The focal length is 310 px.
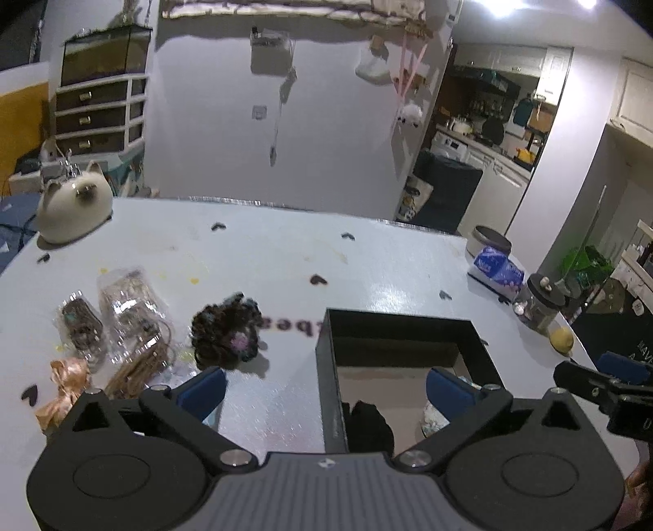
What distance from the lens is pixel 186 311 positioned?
1.229ft

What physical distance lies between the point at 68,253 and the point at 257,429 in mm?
458

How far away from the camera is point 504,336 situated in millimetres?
476

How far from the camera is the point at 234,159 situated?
110.7 cm

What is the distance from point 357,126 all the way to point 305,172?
0.958 ft

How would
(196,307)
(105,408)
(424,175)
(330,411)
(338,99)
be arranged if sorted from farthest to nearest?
(424,175), (338,99), (196,307), (330,411), (105,408)

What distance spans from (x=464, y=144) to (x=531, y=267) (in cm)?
141.9

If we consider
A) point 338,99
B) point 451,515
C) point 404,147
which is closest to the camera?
point 451,515

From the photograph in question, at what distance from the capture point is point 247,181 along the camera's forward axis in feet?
3.85

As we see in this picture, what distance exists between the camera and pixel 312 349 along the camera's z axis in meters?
0.37

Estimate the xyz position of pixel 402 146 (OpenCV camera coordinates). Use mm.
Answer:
(323, -639, 1144)

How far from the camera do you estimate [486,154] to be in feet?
6.83

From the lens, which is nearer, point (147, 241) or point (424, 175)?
point (147, 241)

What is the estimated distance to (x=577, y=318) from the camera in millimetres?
1341

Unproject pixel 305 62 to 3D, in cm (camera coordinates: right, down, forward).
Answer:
(-7.5, -87.2, 87.8)

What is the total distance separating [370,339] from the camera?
1.225ft

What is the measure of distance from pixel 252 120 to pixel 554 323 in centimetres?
119.3

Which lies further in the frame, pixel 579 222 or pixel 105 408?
pixel 579 222

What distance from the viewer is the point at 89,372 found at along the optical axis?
0.823 feet

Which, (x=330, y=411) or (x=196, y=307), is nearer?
(x=330, y=411)

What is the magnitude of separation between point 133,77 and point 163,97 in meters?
0.21

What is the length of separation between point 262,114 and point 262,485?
123.0 cm

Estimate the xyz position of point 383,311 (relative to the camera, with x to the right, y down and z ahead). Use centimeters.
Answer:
(8.8, 2.0, 46.1)
